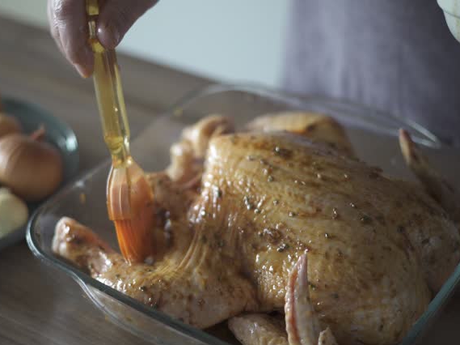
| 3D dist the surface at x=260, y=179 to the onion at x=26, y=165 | 192 mm |
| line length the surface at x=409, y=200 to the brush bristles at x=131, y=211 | 179 mm |
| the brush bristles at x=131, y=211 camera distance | 639 mm |
